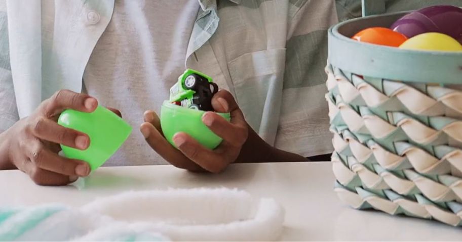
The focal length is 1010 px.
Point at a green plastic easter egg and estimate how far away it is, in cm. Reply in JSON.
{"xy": [98, 133], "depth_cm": 87.7}
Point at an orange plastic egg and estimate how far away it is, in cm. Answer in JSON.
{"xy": [380, 37], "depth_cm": 78.3}
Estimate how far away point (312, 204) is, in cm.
83.3
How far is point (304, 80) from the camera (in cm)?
122.4
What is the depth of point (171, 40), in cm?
119.4
